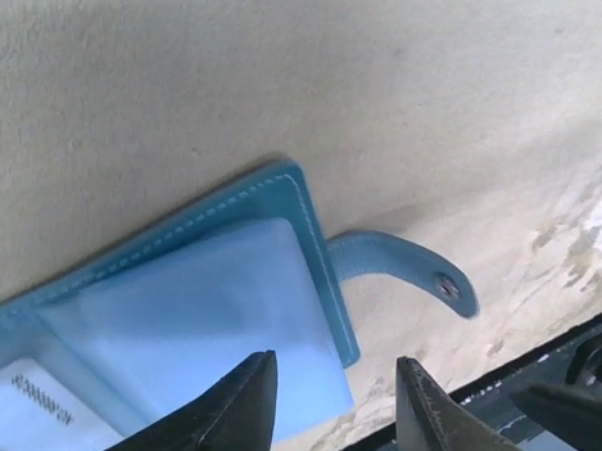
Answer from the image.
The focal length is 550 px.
The white credit card sideways from the fingers: how far (centimetres)? A rough figure will do. Just the number. Use signs: + is right.
-8

